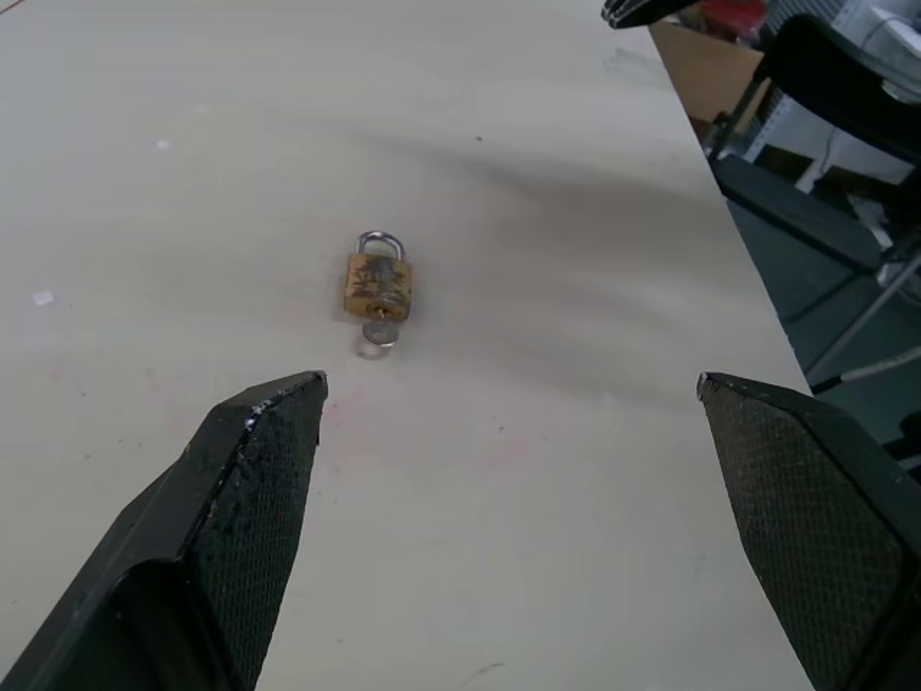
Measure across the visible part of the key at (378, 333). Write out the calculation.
True size ~ 1.2 cm
Edge pixels: (363, 333), (399, 333)
Size in pixels = 399 - 363 = 36 px
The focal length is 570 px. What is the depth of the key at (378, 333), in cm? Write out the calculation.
Distance = focal length * true size / size in pixels = 570 * 1.2 / 36 = 19.0 cm
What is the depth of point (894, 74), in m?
0.874
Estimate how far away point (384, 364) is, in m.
0.178
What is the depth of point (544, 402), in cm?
18.3
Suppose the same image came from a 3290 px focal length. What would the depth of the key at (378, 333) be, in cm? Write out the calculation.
Distance = focal length * true size / size in pixels = 3290 * 1.2 / 36 = 109.7 cm
